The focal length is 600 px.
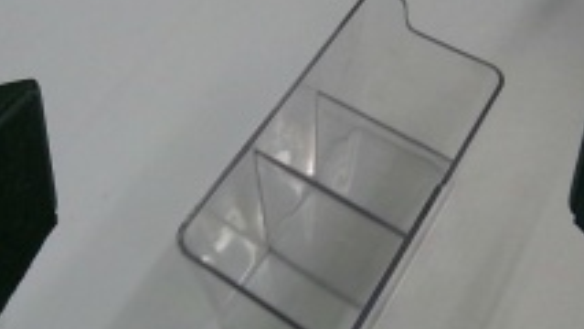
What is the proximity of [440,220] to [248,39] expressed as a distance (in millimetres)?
154

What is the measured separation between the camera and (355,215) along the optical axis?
0.298m

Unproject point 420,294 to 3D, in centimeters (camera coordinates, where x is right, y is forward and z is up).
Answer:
(5.9, 27.9, -5.9)

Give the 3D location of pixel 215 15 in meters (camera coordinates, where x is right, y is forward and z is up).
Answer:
(-0.048, 0.364, 0.093)

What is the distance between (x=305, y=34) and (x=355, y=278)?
5.94 inches

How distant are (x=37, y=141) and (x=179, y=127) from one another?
241mm

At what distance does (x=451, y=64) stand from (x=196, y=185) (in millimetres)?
143

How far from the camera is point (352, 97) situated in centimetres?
28.1

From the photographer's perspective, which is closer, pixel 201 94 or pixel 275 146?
pixel 275 146

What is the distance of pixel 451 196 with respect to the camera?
302 mm

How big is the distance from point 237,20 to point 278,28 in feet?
0.087

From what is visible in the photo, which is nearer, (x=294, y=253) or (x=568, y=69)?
(x=294, y=253)

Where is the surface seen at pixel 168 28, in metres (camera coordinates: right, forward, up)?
(-0.076, 0.359, 0.083)

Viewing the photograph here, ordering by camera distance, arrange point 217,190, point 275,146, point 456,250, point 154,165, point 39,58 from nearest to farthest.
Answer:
point 217,190 → point 275,146 → point 456,250 → point 154,165 → point 39,58

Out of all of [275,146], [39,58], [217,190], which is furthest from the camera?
[39,58]

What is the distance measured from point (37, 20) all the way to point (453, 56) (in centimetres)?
26.3

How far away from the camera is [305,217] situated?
29.8 cm

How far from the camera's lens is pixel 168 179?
0.311 m

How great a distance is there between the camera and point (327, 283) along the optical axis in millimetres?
282

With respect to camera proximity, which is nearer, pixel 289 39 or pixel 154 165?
pixel 154 165

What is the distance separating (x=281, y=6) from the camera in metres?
0.366

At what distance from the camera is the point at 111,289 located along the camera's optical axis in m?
0.284

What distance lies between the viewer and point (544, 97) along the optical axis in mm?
327
